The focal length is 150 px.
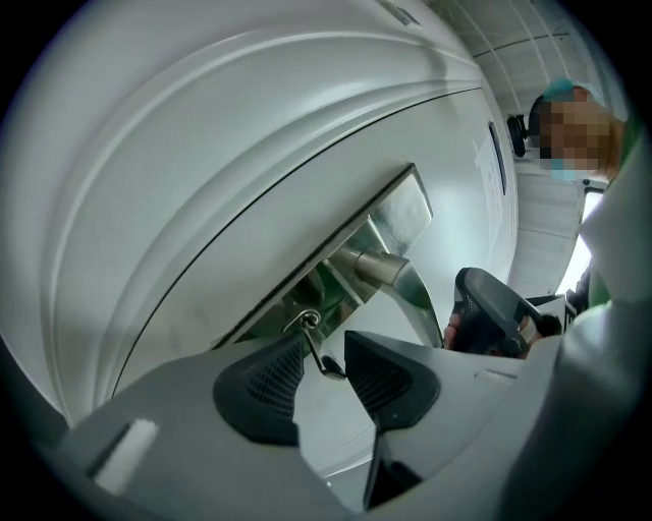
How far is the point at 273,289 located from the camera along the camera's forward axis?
13.7 centimetres

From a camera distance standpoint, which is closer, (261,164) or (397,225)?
(261,164)

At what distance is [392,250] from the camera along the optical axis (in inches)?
6.99

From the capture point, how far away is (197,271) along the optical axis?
0.107 meters

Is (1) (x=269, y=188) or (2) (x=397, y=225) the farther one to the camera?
(2) (x=397, y=225)

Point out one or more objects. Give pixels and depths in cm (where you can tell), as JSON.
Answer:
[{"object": "key", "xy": [305, 324]}, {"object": "door", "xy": [275, 244], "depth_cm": 13.2}, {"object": "handle", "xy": [393, 274]}]

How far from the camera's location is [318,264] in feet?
0.415

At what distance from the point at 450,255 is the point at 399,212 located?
0.687 ft

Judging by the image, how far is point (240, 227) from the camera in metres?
0.116

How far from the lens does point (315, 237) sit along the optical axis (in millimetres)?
145

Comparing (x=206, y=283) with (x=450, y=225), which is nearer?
(x=206, y=283)

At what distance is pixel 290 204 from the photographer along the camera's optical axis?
0.427 ft

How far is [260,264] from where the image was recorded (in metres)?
0.130

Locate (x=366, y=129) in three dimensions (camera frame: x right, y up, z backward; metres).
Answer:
(0.046, 0.145, -0.141)

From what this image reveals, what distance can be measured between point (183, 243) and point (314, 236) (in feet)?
0.369

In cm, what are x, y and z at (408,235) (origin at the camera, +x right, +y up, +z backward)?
(10.7, 2.9, -18.5)

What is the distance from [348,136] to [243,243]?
0.488 feet

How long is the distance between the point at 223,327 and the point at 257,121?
0.606 feet
